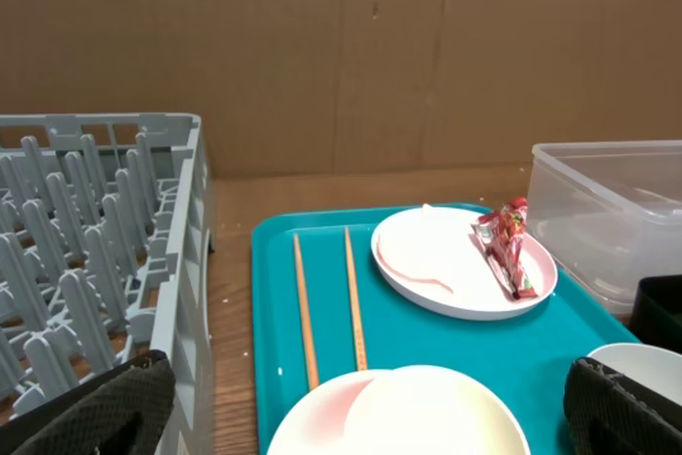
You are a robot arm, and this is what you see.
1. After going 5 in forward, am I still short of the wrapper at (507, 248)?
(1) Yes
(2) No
(1)
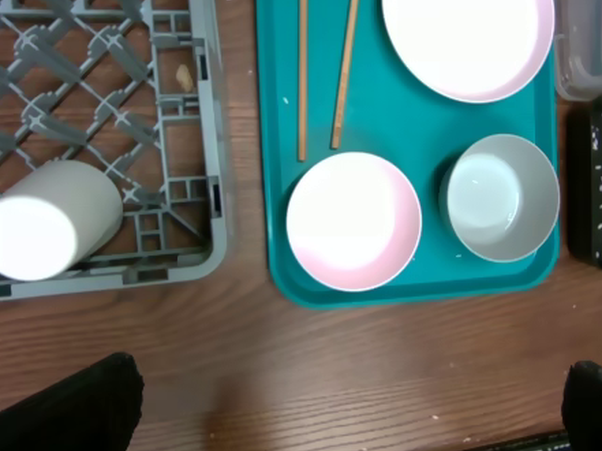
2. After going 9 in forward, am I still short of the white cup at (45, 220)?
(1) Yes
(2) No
(2)
